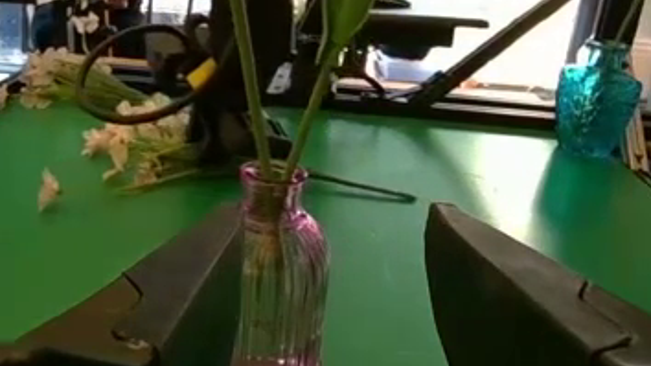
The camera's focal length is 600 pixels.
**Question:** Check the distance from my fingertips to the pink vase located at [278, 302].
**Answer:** About 14.1 centimeters.

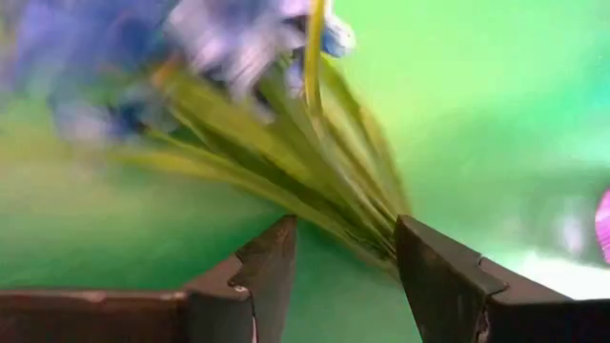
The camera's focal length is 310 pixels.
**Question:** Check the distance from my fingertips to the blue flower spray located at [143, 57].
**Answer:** About 8.7 centimeters.

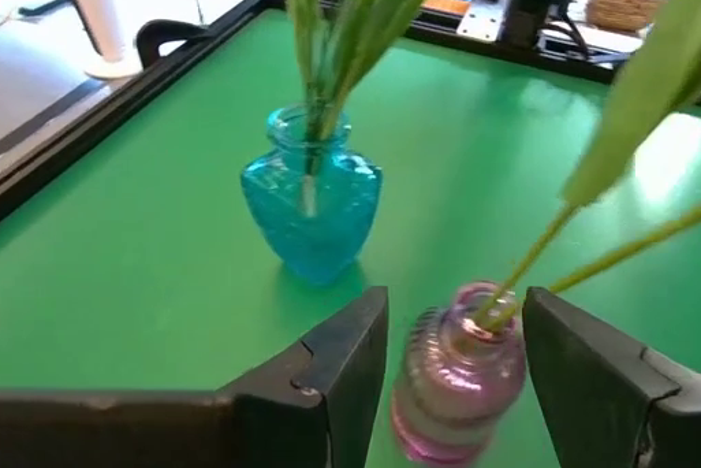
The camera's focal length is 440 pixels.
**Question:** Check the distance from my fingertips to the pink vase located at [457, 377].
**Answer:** About 7.9 centimeters.

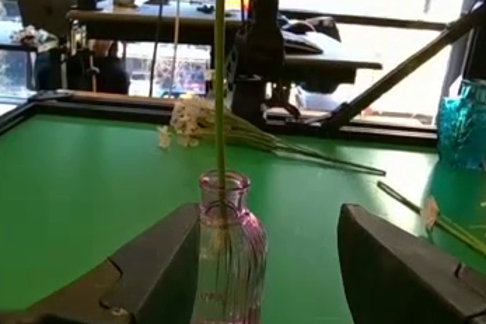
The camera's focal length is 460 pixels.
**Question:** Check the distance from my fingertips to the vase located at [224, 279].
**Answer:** About 14.1 centimeters.

